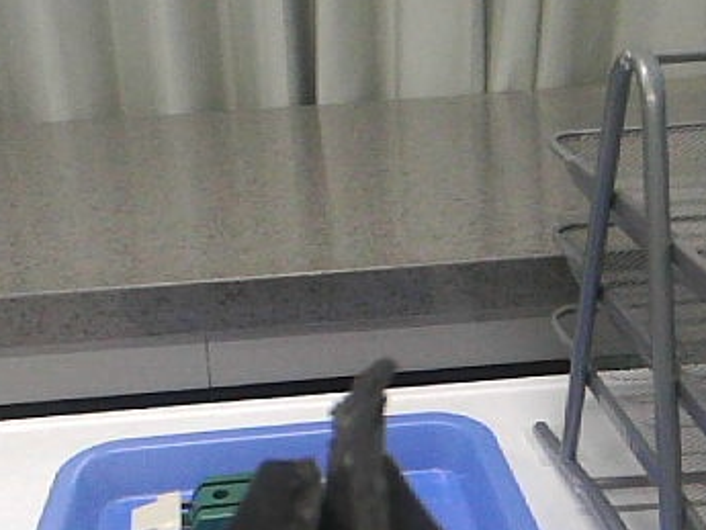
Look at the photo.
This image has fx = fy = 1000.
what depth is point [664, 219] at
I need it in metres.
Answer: 0.428 metres
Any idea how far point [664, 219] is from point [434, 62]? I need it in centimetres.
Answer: 84.0 centimetres
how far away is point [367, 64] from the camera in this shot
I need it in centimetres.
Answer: 124.7 centimetres
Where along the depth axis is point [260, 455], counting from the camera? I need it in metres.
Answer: 0.614 metres
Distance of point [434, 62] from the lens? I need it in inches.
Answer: 48.6 inches
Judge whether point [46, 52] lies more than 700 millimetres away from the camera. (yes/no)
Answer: Yes
